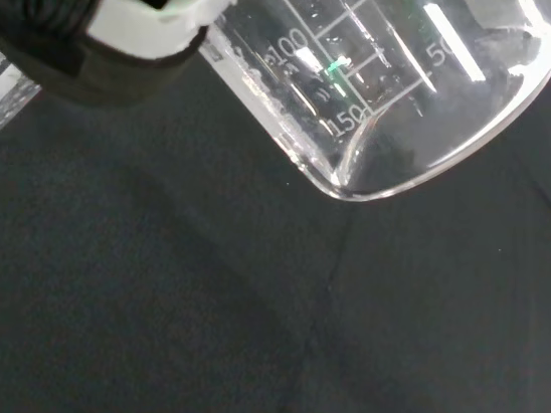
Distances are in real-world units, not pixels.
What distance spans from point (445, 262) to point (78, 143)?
0.926 feet

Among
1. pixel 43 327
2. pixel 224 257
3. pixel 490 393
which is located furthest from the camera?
pixel 490 393

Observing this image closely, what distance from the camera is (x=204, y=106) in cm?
30.8

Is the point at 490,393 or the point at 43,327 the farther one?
the point at 490,393

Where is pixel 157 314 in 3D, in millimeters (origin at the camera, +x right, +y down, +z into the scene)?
(-47, 43, 245)

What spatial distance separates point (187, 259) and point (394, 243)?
173 millimetres

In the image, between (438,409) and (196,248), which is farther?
(438,409)

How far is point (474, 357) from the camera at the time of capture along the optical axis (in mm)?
416

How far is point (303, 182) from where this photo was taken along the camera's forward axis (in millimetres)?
346

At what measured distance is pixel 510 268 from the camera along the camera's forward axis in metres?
0.513

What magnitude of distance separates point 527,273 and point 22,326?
44.9 cm

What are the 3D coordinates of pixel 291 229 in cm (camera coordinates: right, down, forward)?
(0.8, 1.2, 32.3)

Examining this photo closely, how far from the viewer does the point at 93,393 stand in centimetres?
21.5

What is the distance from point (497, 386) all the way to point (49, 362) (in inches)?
12.66

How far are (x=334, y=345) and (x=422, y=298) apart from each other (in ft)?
0.338

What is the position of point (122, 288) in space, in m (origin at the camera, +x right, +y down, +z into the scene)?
(-0.059, 0.032, 0.237)

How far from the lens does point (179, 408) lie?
237mm

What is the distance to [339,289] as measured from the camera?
1.098ft

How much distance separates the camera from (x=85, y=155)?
0.247 metres

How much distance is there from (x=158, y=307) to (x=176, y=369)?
0.98 inches

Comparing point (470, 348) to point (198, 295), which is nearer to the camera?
point (198, 295)

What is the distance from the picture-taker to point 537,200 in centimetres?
62.5

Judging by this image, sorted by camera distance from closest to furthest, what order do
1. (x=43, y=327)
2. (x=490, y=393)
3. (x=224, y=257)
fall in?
(x=43, y=327) < (x=224, y=257) < (x=490, y=393)
